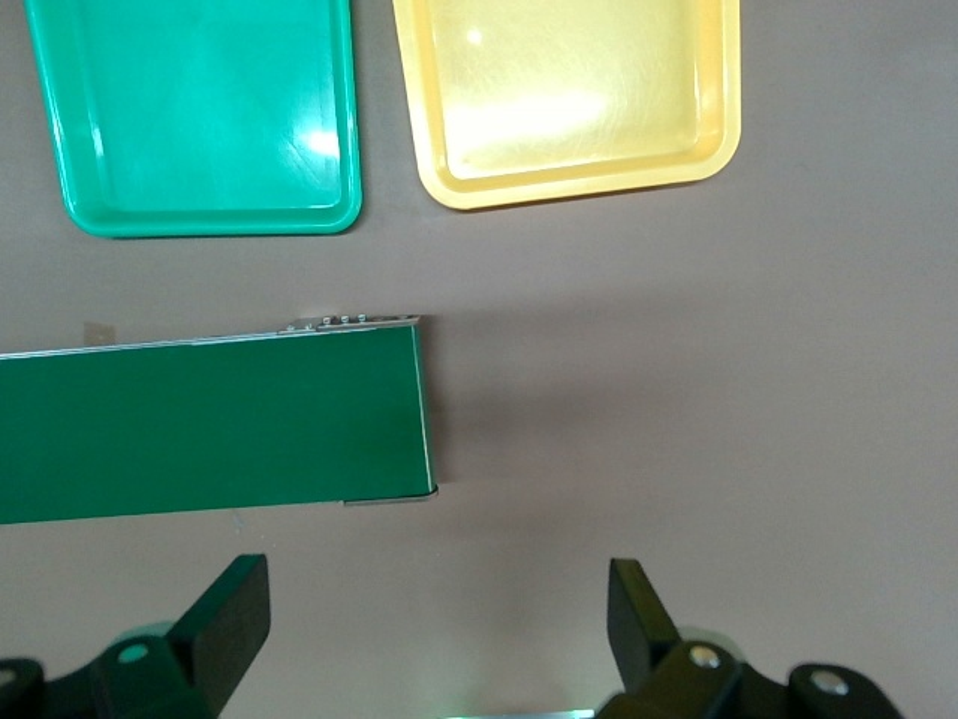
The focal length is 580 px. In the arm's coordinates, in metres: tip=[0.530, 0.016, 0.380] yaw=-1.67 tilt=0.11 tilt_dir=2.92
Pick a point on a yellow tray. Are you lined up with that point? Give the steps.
Yellow tray: at (577, 90)
Going straight down, the gripper lands at: (472, 335)
Offset right in the picture ≈ 0.092 m
Offset up in the picture ≈ 0.209 m
Picture right, in the arm's axes = (cos(yaw), sin(yaw)) = (cos(-1.67), sin(-1.67)) = (-0.099, -0.995)
Picture up, in the arm's axes = (-sin(yaw), cos(yaw)) = (0.995, -0.099)
Move = offset right * picture right + offset up * picture up = 0.092 * (-0.099, -0.995) + 0.209 * (0.995, -0.099) = (0.199, -0.112) m
Goal = tip + move = (0.530, 0.016) + (0.199, -0.112) = (0.729, -0.096) m
Length of the move = sqrt(0.199^2 + (-0.112)^2) = 0.228 m
Lined up (within 0.02 m)? 0.228 >= 0.02, so no
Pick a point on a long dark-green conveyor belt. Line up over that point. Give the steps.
Long dark-green conveyor belt: at (210, 427)
Going straight down, the gripper lands at: (472, 335)
Offset right in the picture ≈ -0.221 m
Offset up in the picture ≈ -0.064 m
Picture right, in the arm's axes = (cos(yaw), sin(yaw)) = (cos(-1.67), sin(-1.67)) = (-0.099, -0.995)
Picture up, in the arm's axes = (-sin(yaw), cos(yaw)) = (0.995, -0.099)
Move = offset right * picture right + offset up * picture up = -0.221 * (-0.099, -0.995) + (-0.064) * (0.995, -0.099) = (-0.042, 0.226) m
Goal = tip + move = (0.530, 0.016) + (-0.042, 0.226) = (0.488, 0.242) m
Length of the move = sqrt((-0.042)^2 + 0.226^2) = 0.230 m
Lined up before moving (within 0.02 m)? 0.230 >= 0.02, so no
